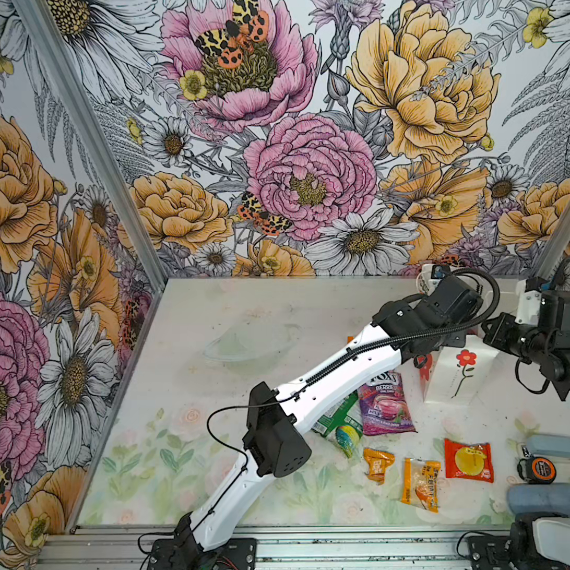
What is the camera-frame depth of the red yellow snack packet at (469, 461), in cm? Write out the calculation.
Physical span: about 10.7 cm
Edge pixels: (444, 459), (494, 463)
Span in pixels = sqrt((494 - 444)^2 + (463 - 459)^2) = 50 px
Focal length: about 400 px
Depth = focal length * physical span / span in pixels = 400 * 10.7 / 50 = 85.6 cm
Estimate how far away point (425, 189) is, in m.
1.038
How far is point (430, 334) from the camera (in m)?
0.574
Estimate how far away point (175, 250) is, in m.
1.181
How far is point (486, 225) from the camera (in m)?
1.133
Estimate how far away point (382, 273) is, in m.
1.265
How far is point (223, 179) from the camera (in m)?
1.008
